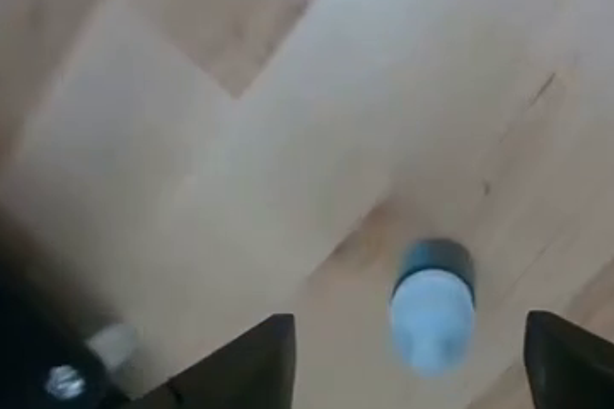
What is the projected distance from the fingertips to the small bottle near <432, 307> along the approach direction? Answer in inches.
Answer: Roughly 0.7 in.
